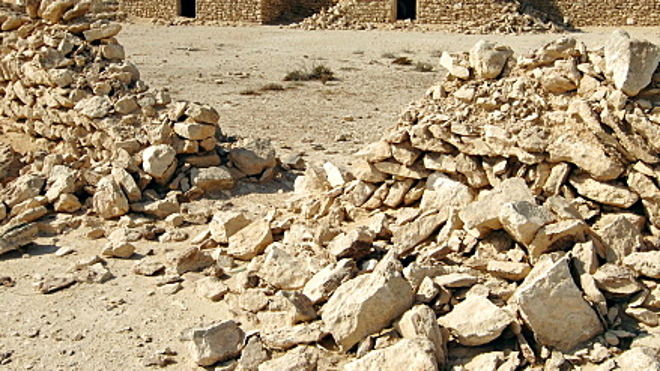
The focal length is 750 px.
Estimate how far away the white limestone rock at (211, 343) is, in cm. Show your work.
Edge pixels: (191, 352), (245, 332)
Real span ≈ 29.4 cm
Span in pixels = √((245 - 191)² + (352 - 332)²) = 58 px
Depth = focal length × real span / span in pixels = 750 × 29.4 / 58 = 380.2 cm
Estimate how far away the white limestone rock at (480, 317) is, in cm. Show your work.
Edge pixels: (457, 343), (501, 307)
Real span ≈ 26.8 cm
Span in pixels = √((501 - 457)² + (343 - 307)²) = 57 px
Depth = focal length × real span / span in pixels = 750 × 26.8 / 57 = 352.6 cm
